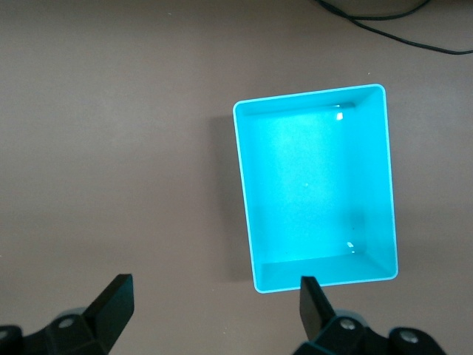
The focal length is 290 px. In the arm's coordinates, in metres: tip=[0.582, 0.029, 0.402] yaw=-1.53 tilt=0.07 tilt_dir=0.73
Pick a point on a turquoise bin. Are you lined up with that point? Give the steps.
Turquoise bin: at (314, 148)
Where the gripper would land: (239, 195)
Offset right in the picture ≈ 0.146 m
Offset up in the picture ≈ 0.090 m
Picture right, in the arm's axes = (cos(yaw), sin(yaw)) = (cos(-1.53), sin(-1.53)) = (0.041, -0.999)
Picture up, in the arm's axes = (-sin(yaw), cos(yaw)) = (0.999, 0.041)
Move = offset right * picture right + offset up * picture up = 0.146 * (0.041, -0.999) + 0.090 * (0.999, 0.041) = (0.096, -0.142) m
New position = tip + move = (0.582, 0.029) + (0.096, -0.142) = (0.678, -0.113) m
Distance to move = sqrt(0.096^2 + (-0.142)^2) = 0.171 m
Lined up (within 0.02 m)? 0.171 >= 0.02, so no
